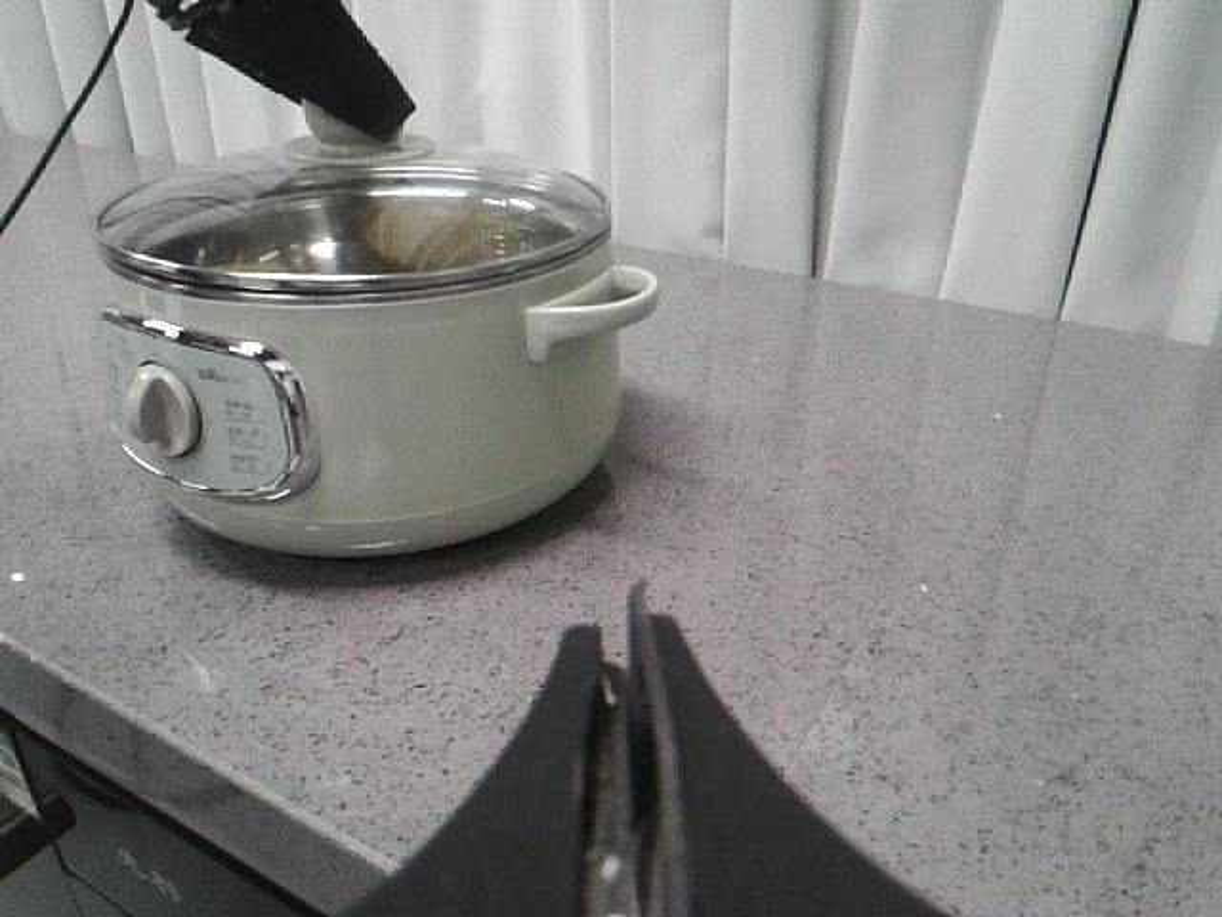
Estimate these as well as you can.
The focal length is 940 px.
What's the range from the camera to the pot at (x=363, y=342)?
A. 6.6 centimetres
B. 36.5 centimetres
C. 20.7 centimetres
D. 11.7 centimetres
B
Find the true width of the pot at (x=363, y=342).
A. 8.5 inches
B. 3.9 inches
A
